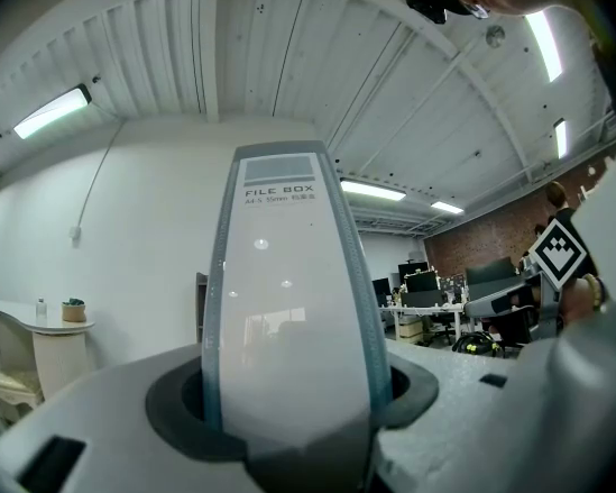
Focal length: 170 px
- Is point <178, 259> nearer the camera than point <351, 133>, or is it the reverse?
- Point <178, 259>.
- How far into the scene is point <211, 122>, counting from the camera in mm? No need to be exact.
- Its depth is about 1175 millimetres.
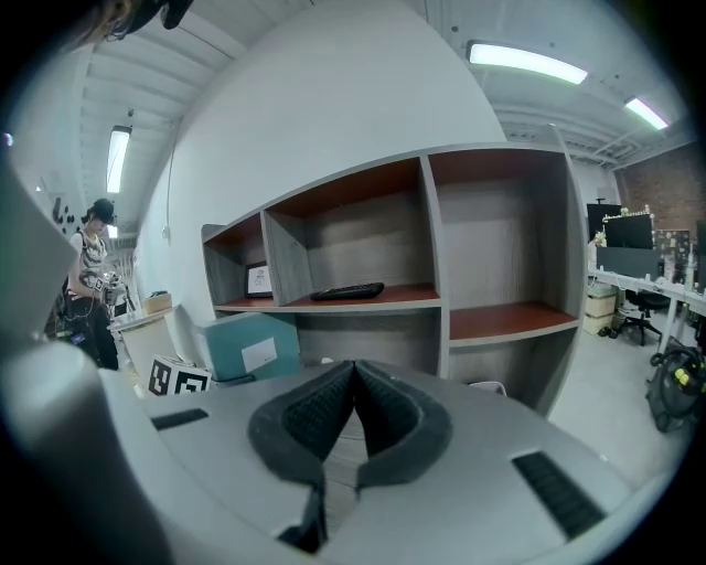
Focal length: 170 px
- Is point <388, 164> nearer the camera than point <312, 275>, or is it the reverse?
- Point <388, 164>.
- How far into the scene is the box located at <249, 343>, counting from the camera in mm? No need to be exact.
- Its depth is about 309 millimetres.
